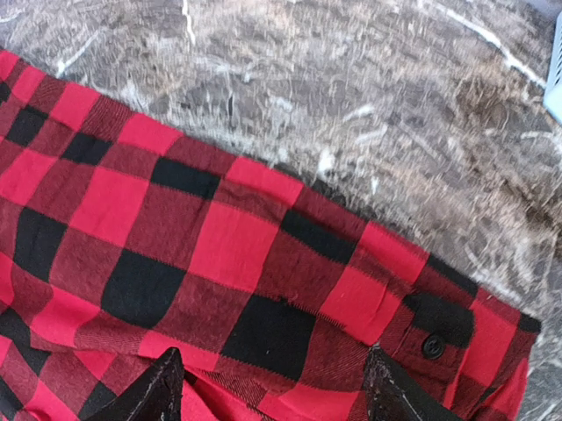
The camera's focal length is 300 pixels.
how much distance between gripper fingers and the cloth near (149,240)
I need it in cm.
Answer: About 9.4 centimeters
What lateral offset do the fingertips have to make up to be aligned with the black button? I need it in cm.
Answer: Right by 8.3 centimeters
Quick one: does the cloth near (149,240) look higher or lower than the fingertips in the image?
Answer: Higher
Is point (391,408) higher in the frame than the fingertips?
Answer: No
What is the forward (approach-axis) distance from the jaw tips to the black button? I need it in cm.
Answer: About 2.6 centimeters
